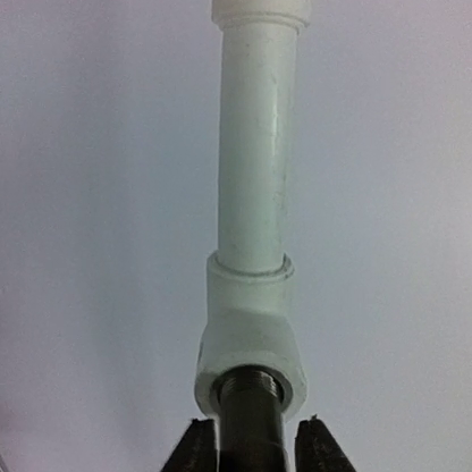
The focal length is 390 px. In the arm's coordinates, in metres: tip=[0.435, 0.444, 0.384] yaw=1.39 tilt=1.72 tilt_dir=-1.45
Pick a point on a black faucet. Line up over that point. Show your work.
Black faucet: at (250, 438)
Where the gripper would land: (263, 435)
Gap right in the image: about 0.001 m
Gap up in the image: about -0.001 m
Image right, in the arm's axes = (cos(yaw), sin(yaw)) = (cos(1.39), sin(1.39)) = (0.180, 0.984)
Image up, in the arm's axes = (-sin(yaw), cos(yaw)) = (-0.984, 0.180)
Move = gap right * image right + gap up * image up = 0.001 * (0.180, 0.984) + (-0.001) * (-0.984, 0.180) = (0.001, 0.001) m
New position = tip + move = (0.435, 0.444) + (0.001, 0.001) = (0.436, 0.445) m
Length of the move = sqrt(0.001^2 + 0.001^2) = 0.001 m
Already lined up (within 0.02 m)? 0.001 < 0.02, so yes
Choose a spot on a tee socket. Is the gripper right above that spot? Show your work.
Tee socket: at (246, 347)
Where the gripper would land: (263, 435)
Gap right in the image: about -0.028 m
Gap up in the image: about -0.014 m, after correcting for the viewing angle (in raw pixels, the point is above the landing spot)
Image right, in the arm's axes = (cos(yaw), sin(yaw)) = (cos(1.39), sin(1.39)) = (0.180, 0.984)
Image up, in the arm's axes = (-sin(yaw), cos(yaw)) = (-0.984, 0.180)
Move = gap right * image right + gap up * image up = -0.028 * (0.180, 0.984) + (-0.014) * (-0.984, 0.180) = (0.009, -0.030) m
New position = tip + move = (0.435, 0.444) + (0.009, -0.030) = (0.444, 0.414) m
Length of the move = sqrt(0.009^2 + (-0.030)^2) = 0.031 m
Lined up (within 0.02 m)? 0.031 >= 0.02, so no
